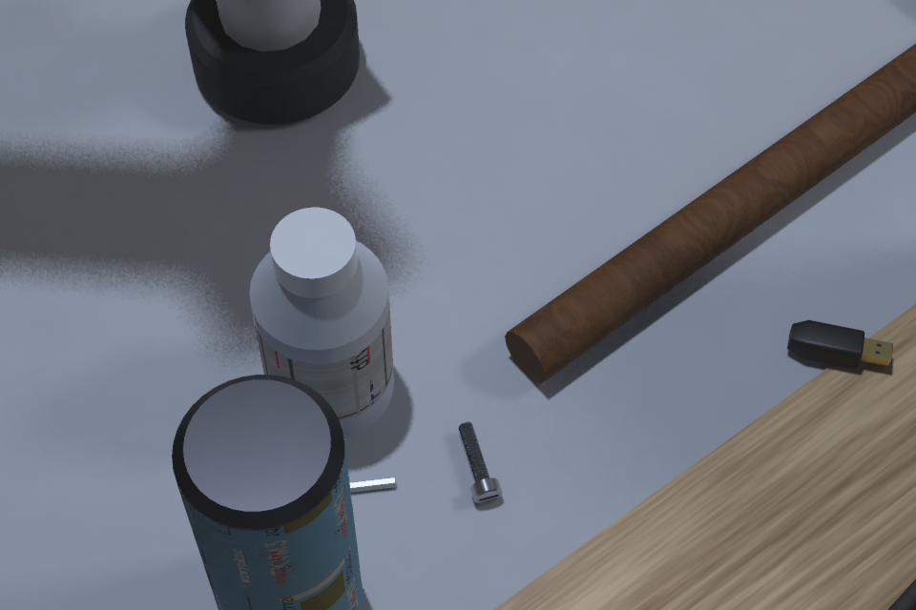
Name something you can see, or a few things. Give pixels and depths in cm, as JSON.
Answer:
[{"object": "can", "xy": [269, 497], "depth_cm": 49.7}, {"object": "bottle", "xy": [325, 315], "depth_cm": 59.0}]

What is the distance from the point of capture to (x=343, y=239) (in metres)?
0.58

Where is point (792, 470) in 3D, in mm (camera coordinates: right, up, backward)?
(131, -65, -649)

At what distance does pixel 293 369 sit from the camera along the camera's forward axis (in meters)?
0.61

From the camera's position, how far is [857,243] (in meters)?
0.71

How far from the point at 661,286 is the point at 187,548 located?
0.21 metres

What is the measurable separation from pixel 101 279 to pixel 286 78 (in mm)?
116

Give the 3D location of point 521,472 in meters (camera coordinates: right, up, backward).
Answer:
(0.025, -0.066, -0.650)

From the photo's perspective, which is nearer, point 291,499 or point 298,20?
point 291,499

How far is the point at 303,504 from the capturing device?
1.635 feet

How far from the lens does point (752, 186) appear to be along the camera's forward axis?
0.69m

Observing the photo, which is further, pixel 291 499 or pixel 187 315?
pixel 187 315

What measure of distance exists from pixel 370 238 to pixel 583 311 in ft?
0.34

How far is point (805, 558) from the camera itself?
0.63m

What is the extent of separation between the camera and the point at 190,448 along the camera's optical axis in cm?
50.6

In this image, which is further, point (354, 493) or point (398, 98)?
point (398, 98)

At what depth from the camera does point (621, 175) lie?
28.51 inches

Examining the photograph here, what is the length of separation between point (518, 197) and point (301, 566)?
0.796ft
